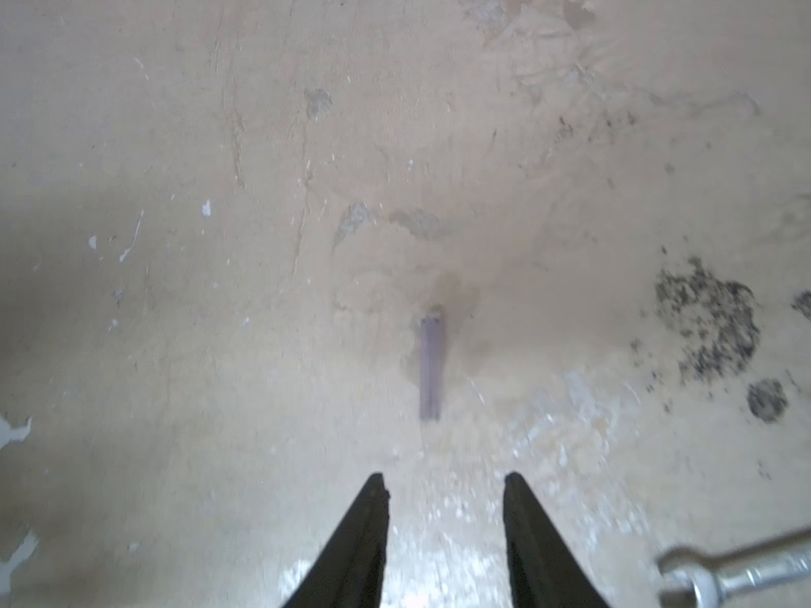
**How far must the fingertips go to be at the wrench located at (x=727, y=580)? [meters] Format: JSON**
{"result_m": 0.159}

